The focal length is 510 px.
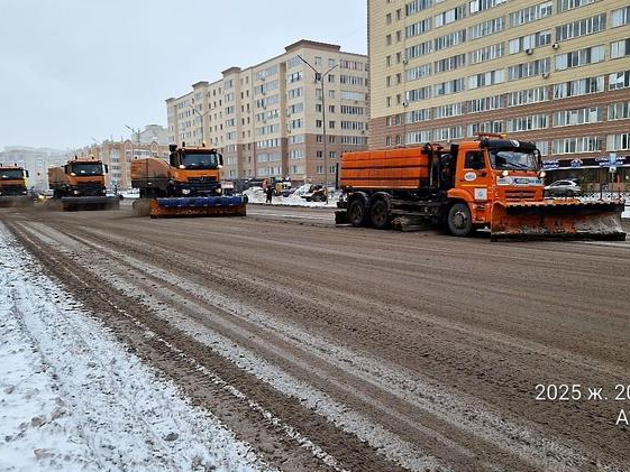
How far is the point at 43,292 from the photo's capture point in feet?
24.8

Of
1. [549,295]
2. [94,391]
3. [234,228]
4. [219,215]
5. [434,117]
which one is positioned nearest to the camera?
[94,391]

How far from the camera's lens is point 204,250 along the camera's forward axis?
11.8 metres

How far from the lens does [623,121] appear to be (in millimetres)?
49020

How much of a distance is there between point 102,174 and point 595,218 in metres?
29.0

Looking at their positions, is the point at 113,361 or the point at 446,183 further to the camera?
the point at 446,183

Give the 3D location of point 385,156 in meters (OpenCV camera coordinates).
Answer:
(2.41, -2.71, 17.32)

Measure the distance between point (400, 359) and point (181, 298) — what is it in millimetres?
3601

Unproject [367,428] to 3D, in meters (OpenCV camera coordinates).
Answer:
(0.33, 1.21, 3.19)

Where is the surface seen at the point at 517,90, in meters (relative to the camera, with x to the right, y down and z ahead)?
(23.85, -17.23, 58.94)

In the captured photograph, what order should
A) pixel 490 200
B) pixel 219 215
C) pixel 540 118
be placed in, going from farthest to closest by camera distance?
pixel 540 118, pixel 219 215, pixel 490 200

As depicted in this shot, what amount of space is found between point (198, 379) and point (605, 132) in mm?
57209

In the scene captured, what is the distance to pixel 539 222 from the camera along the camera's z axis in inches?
515

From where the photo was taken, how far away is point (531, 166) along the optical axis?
1431cm

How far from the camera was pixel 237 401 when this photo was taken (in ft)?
12.1

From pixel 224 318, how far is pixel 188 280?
2.51 m

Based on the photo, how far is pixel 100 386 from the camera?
403 cm

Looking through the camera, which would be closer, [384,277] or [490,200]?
[384,277]

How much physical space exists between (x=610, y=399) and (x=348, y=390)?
1.85 meters

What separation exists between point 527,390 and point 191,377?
2583mm

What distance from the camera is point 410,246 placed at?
40.0 feet

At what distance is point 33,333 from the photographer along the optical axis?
213 inches

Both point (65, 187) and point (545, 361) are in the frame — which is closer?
point (545, 361)
